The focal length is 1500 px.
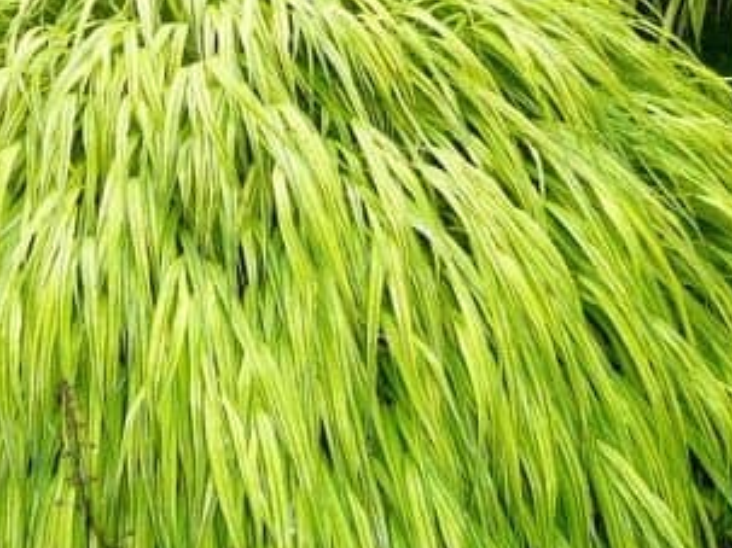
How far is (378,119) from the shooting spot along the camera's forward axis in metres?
2.22

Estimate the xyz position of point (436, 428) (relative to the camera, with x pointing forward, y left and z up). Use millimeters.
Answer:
(1916, -88, -196)

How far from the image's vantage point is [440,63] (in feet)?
7.35

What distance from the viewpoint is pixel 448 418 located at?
6.46ft

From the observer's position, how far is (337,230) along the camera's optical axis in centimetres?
199

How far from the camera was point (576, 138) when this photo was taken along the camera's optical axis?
2263 millimetres

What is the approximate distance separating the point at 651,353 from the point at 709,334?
0.63 ft

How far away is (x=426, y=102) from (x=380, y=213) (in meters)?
0.29

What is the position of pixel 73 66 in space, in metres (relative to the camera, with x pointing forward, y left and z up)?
(2.13, 0.42, 0.30)

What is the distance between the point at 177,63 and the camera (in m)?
2.15

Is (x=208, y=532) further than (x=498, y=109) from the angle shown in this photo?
No

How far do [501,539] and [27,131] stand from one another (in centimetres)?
87

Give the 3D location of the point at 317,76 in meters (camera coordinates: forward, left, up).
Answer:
(2.24, 0.07, 0.30)

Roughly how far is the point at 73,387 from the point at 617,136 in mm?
959

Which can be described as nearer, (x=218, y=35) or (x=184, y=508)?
(x=184, y=508)

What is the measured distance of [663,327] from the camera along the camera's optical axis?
6.95 feet

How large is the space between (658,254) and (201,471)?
739 millimetres

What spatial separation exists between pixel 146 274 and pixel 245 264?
144mm

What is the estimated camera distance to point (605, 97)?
2.40 meters

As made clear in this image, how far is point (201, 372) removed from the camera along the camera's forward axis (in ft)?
6.17
